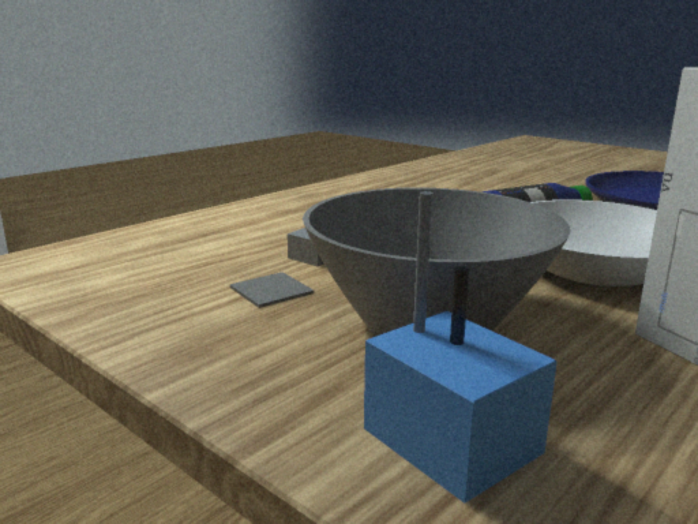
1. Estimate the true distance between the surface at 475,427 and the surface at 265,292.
25 cm
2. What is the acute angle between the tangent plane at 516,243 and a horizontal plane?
61°
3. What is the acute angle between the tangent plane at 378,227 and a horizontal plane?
61°
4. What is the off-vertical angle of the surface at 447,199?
22°
